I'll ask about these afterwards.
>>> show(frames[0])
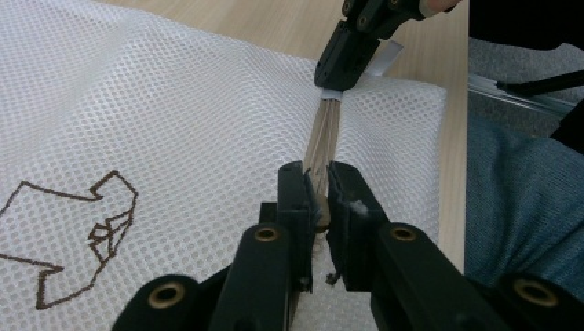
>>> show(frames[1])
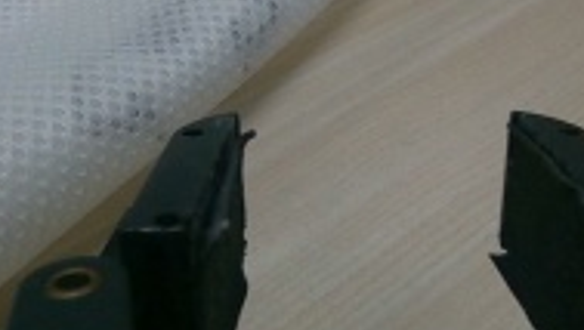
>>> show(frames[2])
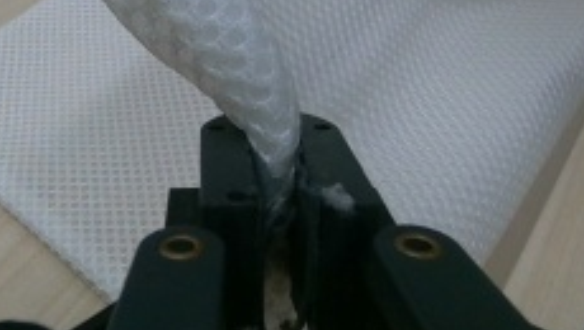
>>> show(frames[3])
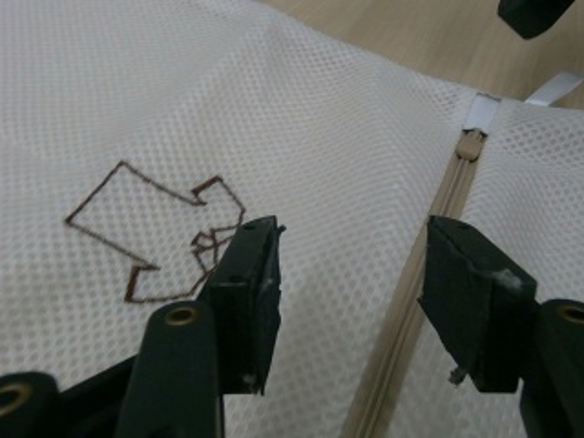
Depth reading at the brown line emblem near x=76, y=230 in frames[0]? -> ~14.4cm.
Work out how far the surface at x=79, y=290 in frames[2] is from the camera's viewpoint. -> ~18.2cm.
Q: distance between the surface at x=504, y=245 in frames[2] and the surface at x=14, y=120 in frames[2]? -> ~19.7cm.
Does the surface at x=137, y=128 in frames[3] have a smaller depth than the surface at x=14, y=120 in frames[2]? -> Yes.
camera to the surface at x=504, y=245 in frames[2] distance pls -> ~19.4cm.
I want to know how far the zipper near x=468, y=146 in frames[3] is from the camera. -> ~19.3cm.
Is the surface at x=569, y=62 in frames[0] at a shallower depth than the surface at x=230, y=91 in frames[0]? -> No.
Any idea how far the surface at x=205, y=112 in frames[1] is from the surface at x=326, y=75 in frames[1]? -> ~4.2cm.
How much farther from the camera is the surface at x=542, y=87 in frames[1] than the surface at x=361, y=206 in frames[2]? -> 12.7cm.
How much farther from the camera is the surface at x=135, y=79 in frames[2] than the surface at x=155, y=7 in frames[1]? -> 5.3cm.
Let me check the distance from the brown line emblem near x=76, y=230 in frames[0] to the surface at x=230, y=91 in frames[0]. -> ~11.5cm.
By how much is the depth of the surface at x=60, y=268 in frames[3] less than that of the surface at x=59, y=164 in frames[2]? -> 5.9cm.
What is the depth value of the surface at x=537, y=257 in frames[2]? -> ~19.2cm.
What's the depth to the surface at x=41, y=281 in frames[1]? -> ~7.1cm.
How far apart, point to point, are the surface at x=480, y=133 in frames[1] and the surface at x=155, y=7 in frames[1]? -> ~10.0cm.
